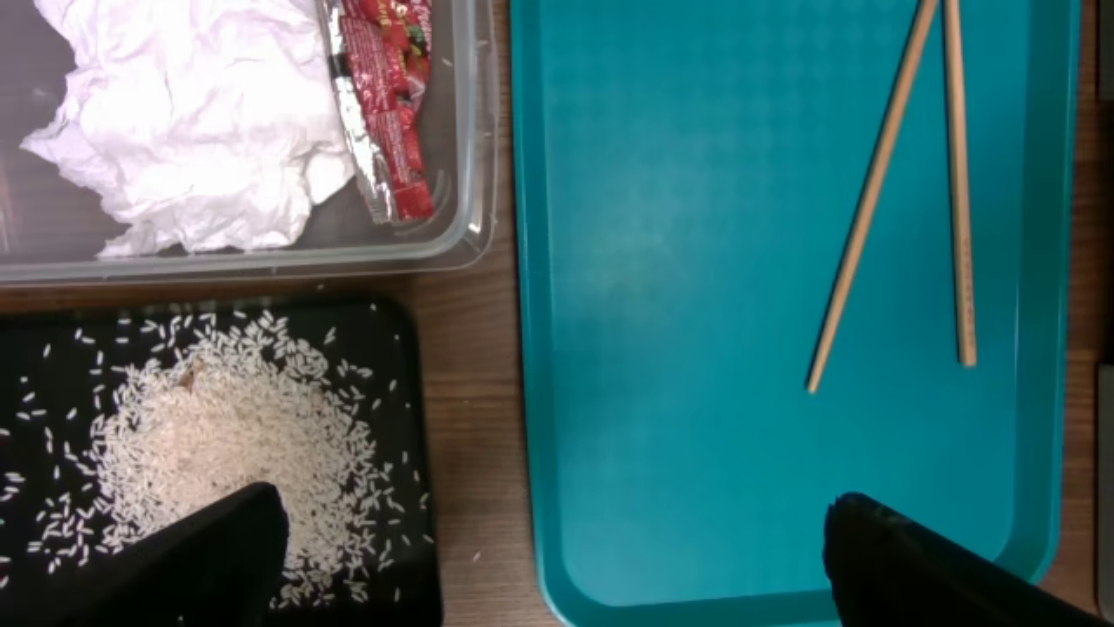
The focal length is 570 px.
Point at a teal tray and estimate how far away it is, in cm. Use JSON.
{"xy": [702, 105], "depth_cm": 30.4}
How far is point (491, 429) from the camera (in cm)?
31.4
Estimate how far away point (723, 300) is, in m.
0.313
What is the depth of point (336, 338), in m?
0.301
